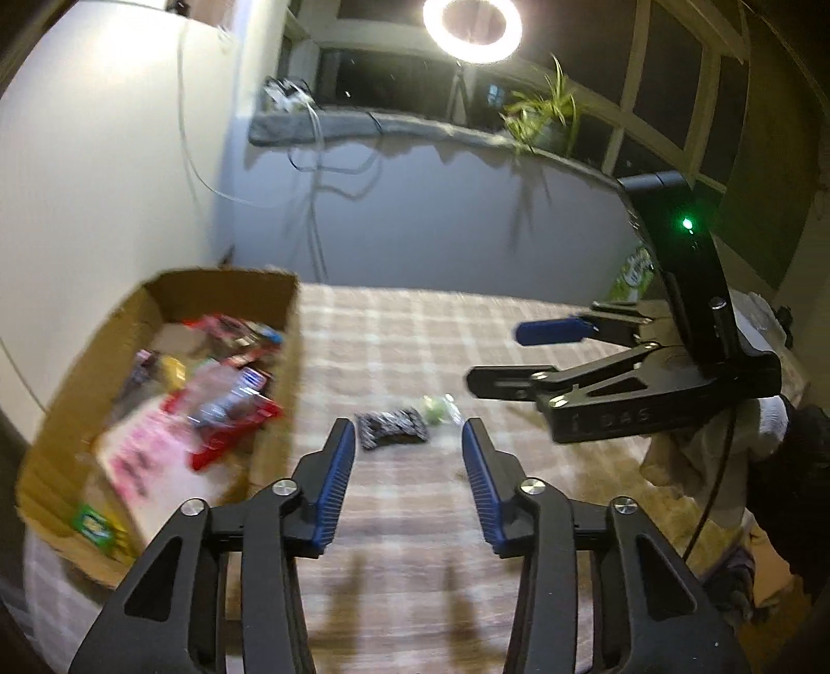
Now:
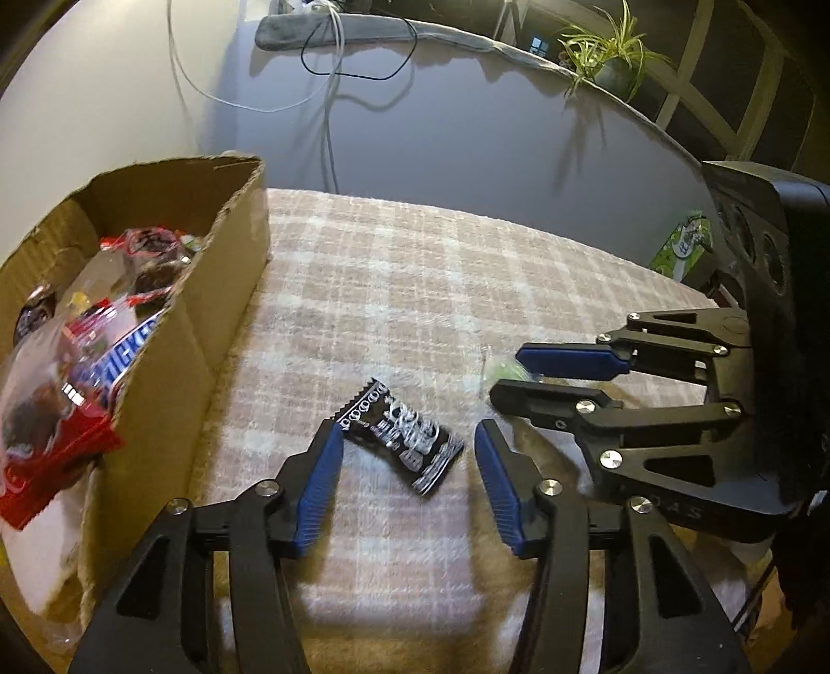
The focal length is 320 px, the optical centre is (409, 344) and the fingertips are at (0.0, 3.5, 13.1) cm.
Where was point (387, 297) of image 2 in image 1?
[380, 357]
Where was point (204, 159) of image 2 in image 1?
[257, 273]
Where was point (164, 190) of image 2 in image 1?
[224, 289]
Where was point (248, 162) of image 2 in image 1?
[289, 277]
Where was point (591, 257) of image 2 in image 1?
[525, 310]
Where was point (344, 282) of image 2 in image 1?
[352, 349]
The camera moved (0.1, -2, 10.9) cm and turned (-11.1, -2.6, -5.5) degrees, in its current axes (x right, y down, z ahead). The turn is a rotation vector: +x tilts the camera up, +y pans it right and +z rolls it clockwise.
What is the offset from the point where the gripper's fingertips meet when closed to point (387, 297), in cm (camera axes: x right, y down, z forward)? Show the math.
Match in image 1: (380, 357)
Lens distortion: small
Corrected for the turn = (380, 357) rotated by (11.1, 2.6, 5.5) degrees = (396, 293)
Parallax in x = 396 - 387 = 9 px, too small to triangulate
Depth ≈ 17.6 cm
Right of the camera = (x - centre x) · depth / focal length = (387 - 409) · 17.6 / 320 = -1.2 cm
Down from the camera = (y - centre y) · depth / focal length = (297 - 344) · 17.6 / 320 = -2.6 cm
From the fingertips = (right, down, depth) - fingertips = (-1.2, -2.6, 17.6) - (0.0, 3.5, 13.1) = (-1.2, -6.1, 4.5) cm
Is that point where the fingertips would close? no
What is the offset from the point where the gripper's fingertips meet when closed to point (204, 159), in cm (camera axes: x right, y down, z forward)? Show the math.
Match in image 1: (257, 273)
Lens distortion: too large to triangulate
Depth ≈ 13.1 cm
Right of the camera ≈ -11.6 cm
Down from the camera ≈ -10.5 cm
From the fingertips = (right, down, depth) - fingertips = (-11.6, -10.5, 13.1) - (0.0, 3.5, 13.1) = (-11.6, -14.0, 0.0) cm
Is that point where the fingertips would close? no
